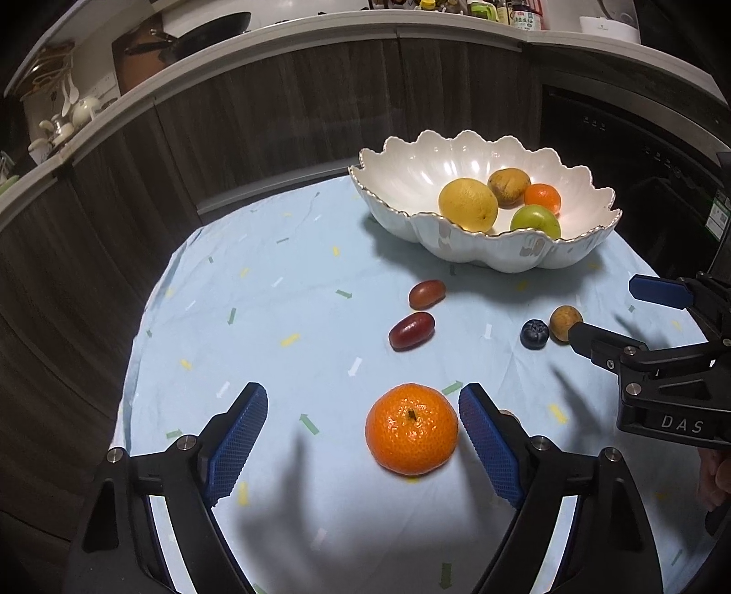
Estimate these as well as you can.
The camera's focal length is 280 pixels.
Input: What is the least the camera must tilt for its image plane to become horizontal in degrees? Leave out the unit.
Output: 45
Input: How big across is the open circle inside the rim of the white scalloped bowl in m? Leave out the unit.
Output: 0.278
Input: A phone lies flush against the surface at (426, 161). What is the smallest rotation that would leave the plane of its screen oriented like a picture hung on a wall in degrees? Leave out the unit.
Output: 40
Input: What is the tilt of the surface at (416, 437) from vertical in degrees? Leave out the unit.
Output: 68
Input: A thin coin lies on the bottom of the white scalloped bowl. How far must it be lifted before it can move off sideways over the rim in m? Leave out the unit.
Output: 0.061
